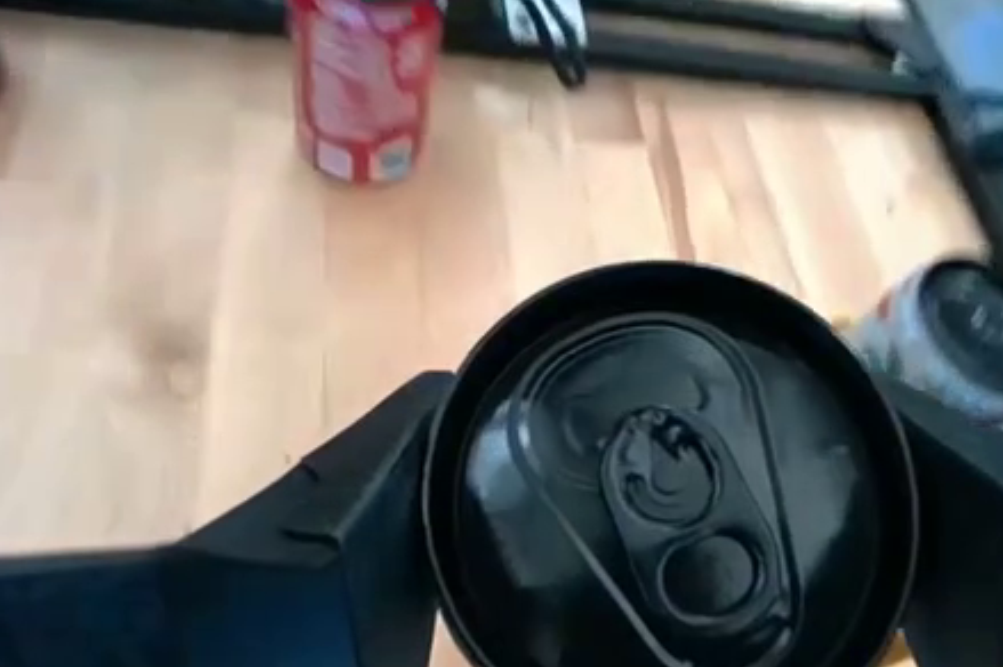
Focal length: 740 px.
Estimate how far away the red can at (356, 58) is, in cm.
32.5
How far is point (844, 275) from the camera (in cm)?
47.1
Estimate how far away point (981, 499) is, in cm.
7.4
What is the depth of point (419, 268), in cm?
37.9
